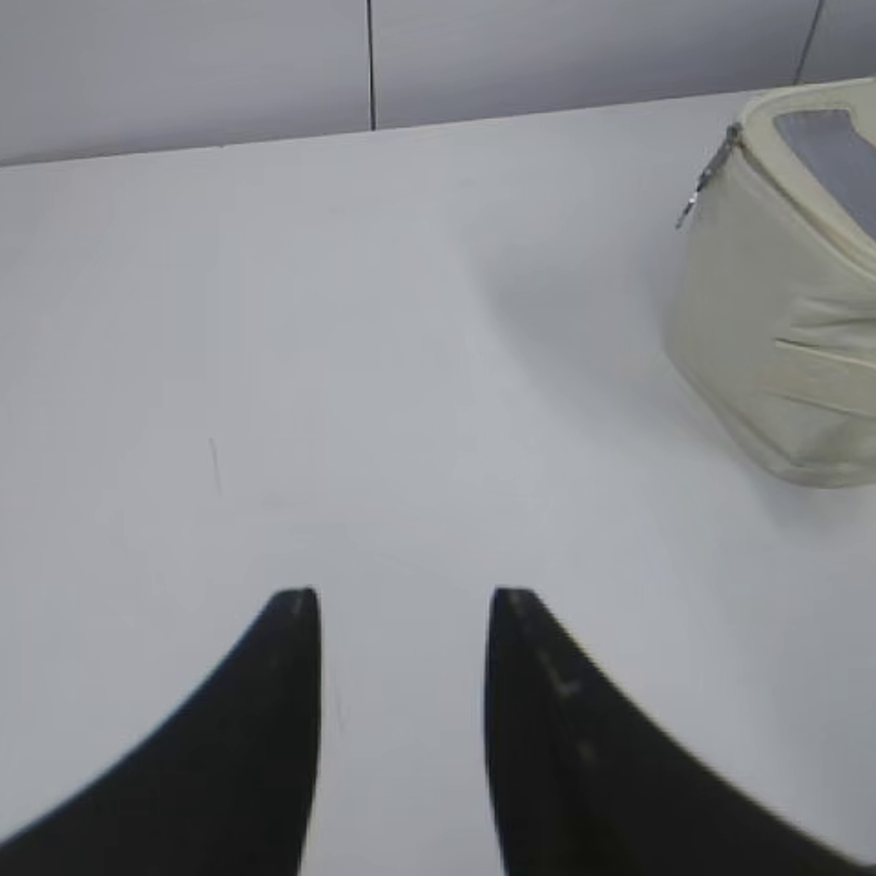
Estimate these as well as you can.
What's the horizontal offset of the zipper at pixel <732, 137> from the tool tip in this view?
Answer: 159 mm to the right
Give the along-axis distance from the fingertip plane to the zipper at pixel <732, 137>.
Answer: 341 mm
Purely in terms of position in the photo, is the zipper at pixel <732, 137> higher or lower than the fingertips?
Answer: higher
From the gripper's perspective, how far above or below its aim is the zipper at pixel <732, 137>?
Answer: 42 mm up
